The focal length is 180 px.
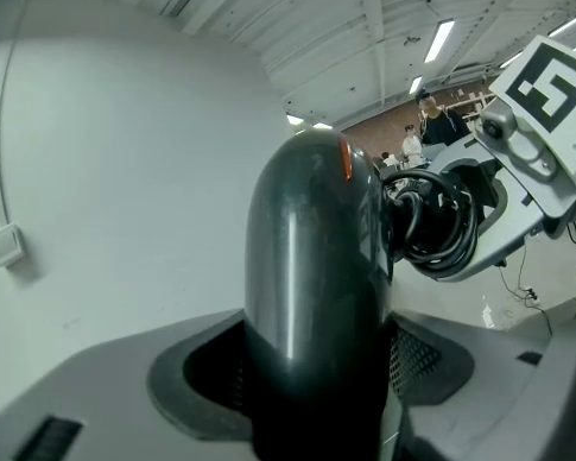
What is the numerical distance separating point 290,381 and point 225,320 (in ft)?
0.157

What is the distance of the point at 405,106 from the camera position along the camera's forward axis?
407.8 centimetres

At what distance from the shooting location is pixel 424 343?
6.1cm

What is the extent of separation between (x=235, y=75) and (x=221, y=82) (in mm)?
299

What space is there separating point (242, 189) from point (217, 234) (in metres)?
0.330

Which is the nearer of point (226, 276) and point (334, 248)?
point (334, 248)

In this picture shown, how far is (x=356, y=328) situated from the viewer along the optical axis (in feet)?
0.254

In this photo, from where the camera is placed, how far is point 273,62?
6.571 feet

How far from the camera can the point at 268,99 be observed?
1.600 metres

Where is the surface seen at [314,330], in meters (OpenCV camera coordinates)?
(0.011, 0.047, 0.077)

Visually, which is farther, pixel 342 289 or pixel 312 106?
pixel 312 106

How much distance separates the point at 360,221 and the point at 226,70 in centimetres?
182.7

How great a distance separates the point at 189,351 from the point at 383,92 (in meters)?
5.875

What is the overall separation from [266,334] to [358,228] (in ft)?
0.234

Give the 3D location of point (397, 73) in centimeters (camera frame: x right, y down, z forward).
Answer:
(262.2, -396.4, 303.3)

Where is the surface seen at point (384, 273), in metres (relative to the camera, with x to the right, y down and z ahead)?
(0.053, 0.025, 0.089)

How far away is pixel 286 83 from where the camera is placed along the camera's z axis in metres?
2.601

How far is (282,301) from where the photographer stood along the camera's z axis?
0.272 feet

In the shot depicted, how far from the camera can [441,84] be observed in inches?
129.94

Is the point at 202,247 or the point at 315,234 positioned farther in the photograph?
the point at 202,247

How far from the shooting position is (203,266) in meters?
0.720

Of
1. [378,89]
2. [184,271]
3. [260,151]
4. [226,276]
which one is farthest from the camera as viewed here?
[378,89]

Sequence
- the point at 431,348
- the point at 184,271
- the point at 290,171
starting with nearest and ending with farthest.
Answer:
the point at 431,348 < the point at 290,171 < the point at 184,271
